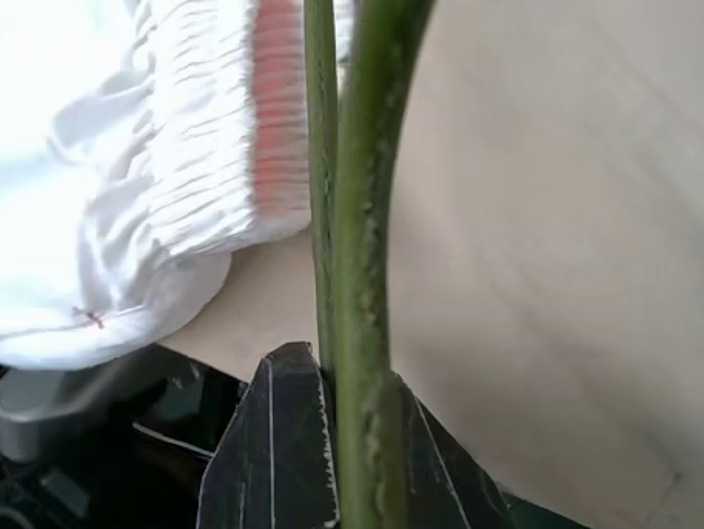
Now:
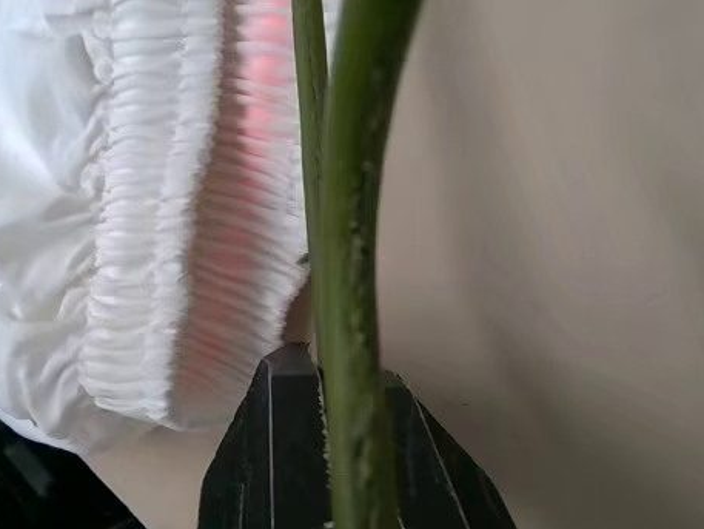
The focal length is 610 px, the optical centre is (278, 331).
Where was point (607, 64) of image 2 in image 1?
out of view
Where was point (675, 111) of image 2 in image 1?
out of view
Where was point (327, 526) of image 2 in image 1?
on the gripper
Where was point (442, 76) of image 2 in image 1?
out of view
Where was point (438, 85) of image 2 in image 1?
out of view
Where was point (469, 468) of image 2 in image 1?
on the gripper
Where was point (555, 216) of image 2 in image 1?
out of view
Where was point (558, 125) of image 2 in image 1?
out of view
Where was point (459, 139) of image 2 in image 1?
out of view
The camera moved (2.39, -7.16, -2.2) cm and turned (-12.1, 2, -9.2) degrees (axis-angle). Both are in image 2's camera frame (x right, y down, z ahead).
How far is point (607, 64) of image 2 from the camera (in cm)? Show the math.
Same point in image 1: out of view, so can't triangulate
Estimated depth: about 8.6 cm
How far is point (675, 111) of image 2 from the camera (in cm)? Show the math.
Same point in image 1: out of view, so can't triangulate
Estimated depth: about 8.2 cm
